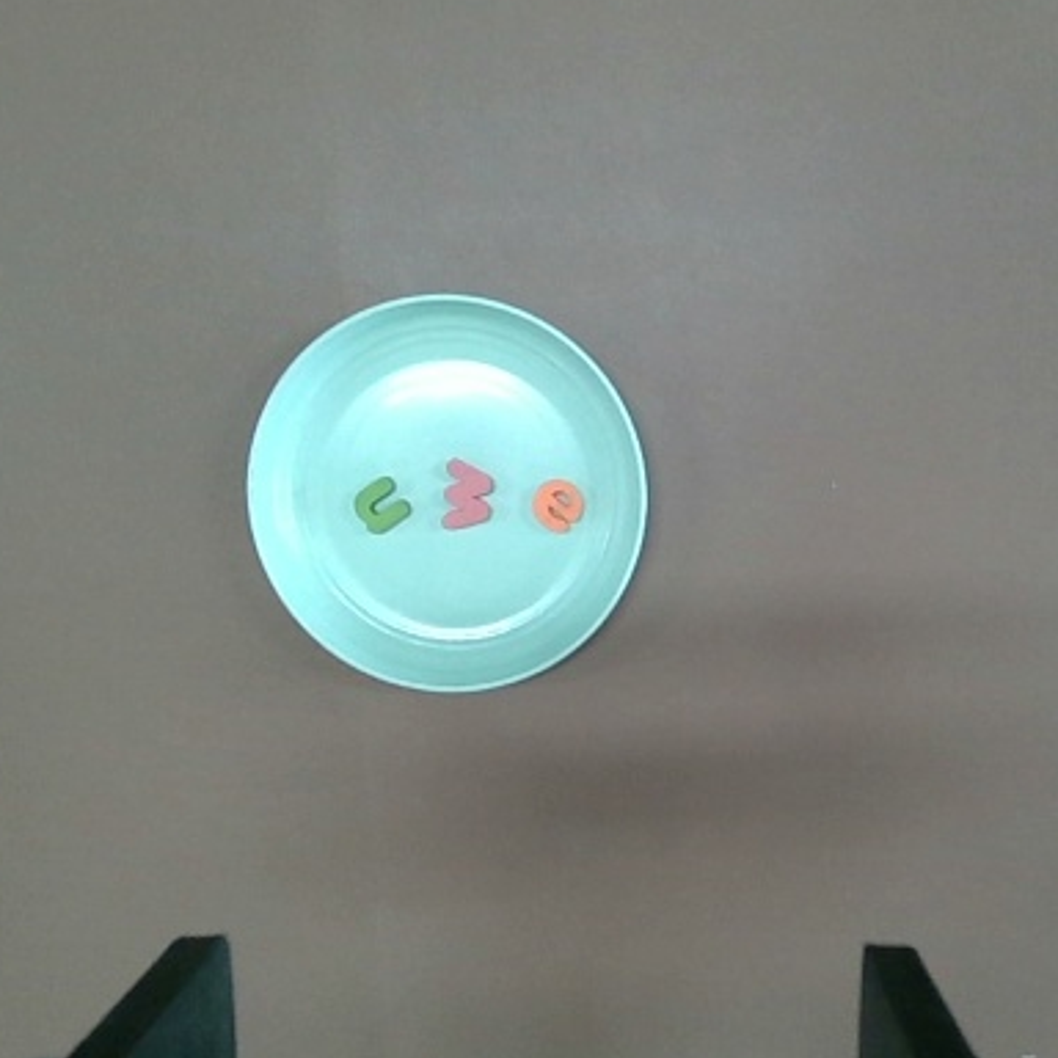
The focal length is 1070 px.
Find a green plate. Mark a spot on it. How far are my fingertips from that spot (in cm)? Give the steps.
Where the fingertips would meet: pixel (556, 965), depth ~ 16.4 cm
Green plate: pixel (431, 646), depth ~ 55.4 cm
Forward = object depth - fingertip depth = 55.4 - 16.4 = 39.0 cm
Right of the fingertips ~ -9.1 cm
Down from the fingertips ~ -2.4 cm
Total distance = sqrt(forward**2 + right**2 + down**2) = sqrt(39.0**2 + (-9.1)**2 + (-2.4)**2) = 40.1 cm
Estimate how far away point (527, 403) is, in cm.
54.1
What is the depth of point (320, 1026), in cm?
60.5
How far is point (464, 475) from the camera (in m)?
0.547
